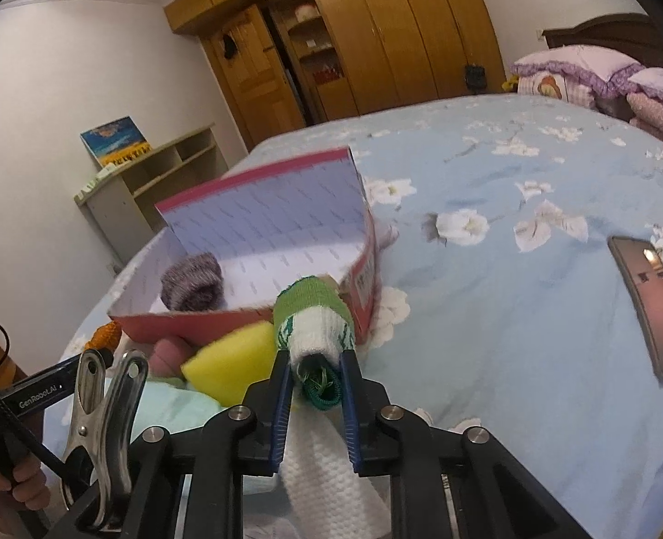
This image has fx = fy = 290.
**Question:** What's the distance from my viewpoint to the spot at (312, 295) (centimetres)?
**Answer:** The spot at (312, 295) sits about 13.8 centimetres away.

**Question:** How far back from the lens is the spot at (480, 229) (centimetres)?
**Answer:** Looks like 24.3 centimetres.

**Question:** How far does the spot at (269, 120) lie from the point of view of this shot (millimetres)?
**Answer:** Close to 2947 millimetres.

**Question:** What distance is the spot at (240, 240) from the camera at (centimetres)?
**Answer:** It's 36.0 centimetres away.

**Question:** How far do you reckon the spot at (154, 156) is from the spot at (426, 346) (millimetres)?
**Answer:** Somewhere around 1920 millimetres.

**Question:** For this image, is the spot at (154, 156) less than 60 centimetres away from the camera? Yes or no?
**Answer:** no

